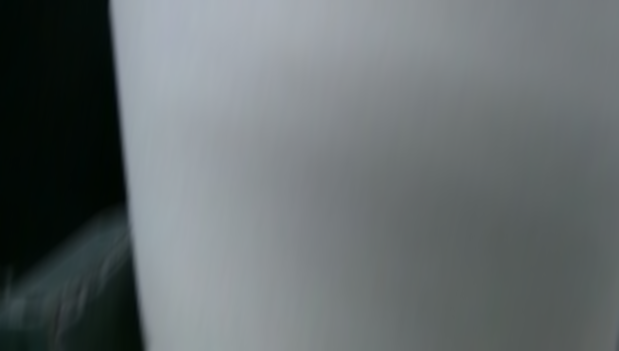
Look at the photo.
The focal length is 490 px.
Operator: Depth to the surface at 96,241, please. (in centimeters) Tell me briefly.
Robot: Roughly 8.3 cm from the viewpoint.
